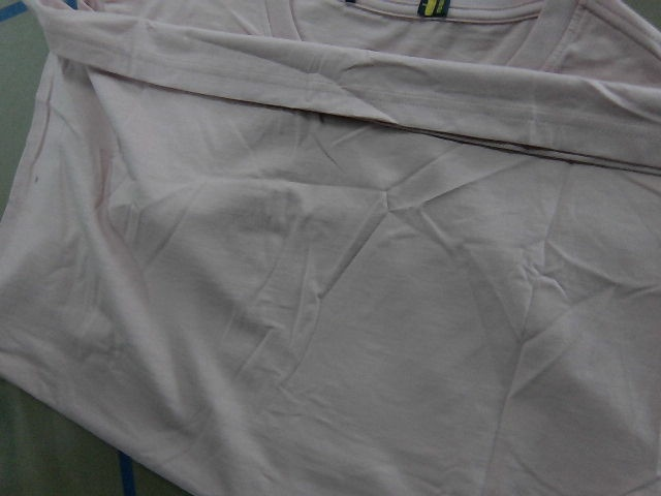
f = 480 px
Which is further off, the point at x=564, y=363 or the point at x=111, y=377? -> The point at x=111, y=377 lies farther out.
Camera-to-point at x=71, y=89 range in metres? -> Roughly 0.344 meters from the viewpoint.
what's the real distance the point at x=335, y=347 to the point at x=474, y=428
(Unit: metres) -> I'd say 0.089 meters.
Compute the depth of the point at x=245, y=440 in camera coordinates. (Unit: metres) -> Maybe 0.297 meters.
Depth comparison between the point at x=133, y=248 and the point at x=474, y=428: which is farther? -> The point at x=133, y=248 is farther.
